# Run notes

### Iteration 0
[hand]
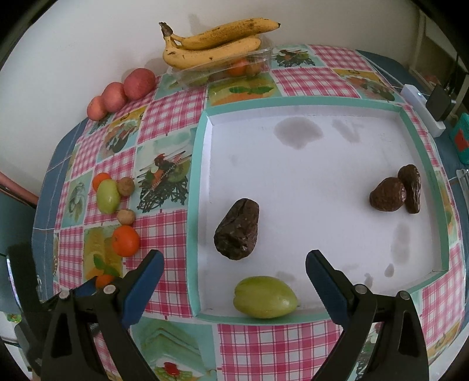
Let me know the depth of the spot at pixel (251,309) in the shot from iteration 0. Close to 12 cm.

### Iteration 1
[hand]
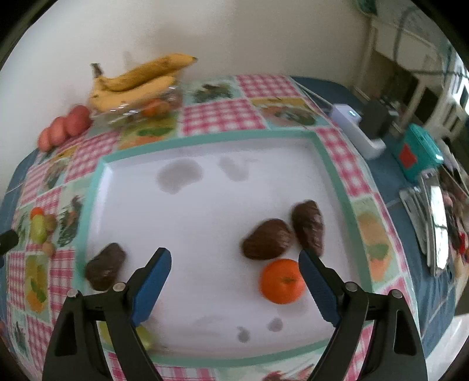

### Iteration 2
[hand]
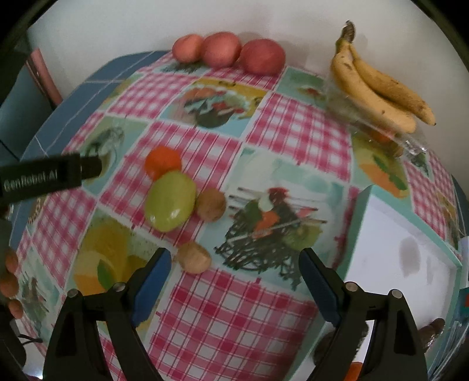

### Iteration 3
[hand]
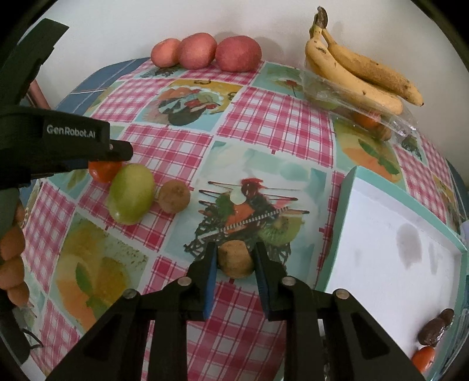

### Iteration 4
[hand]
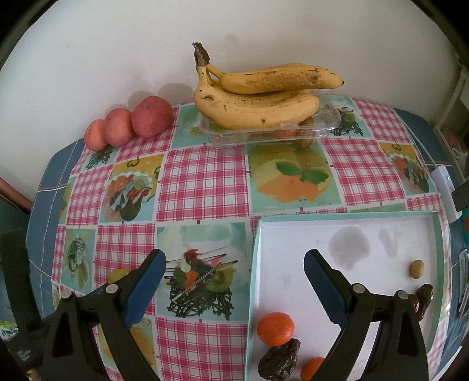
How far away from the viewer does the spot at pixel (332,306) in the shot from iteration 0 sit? Depth: 7 cm.

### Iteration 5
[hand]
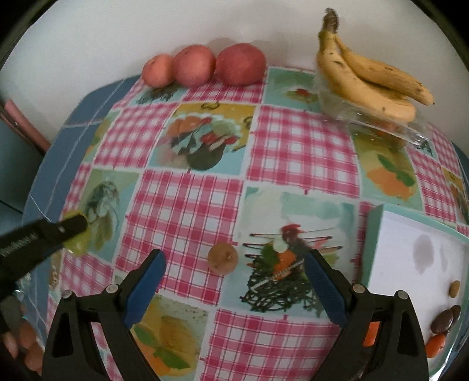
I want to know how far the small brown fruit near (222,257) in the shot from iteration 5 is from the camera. Somewhere near 14 cm.
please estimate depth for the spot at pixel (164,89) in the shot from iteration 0 About 33 cm from the camera.
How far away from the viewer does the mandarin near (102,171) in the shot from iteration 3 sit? Depth: 13 cm.
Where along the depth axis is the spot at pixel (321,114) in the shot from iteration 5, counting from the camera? Around 21 cm.
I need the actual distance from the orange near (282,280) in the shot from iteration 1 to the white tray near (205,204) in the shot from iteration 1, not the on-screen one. My estimate is 11 cm.
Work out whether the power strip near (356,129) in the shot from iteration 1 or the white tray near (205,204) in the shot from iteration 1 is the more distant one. The power strip is further away.
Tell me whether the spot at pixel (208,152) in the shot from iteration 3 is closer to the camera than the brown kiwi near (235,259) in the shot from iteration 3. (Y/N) N
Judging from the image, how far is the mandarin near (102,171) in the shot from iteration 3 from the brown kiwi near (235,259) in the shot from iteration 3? I'd say 14 cm.
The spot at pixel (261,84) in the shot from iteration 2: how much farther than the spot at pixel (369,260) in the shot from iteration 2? Close to 11 cm.
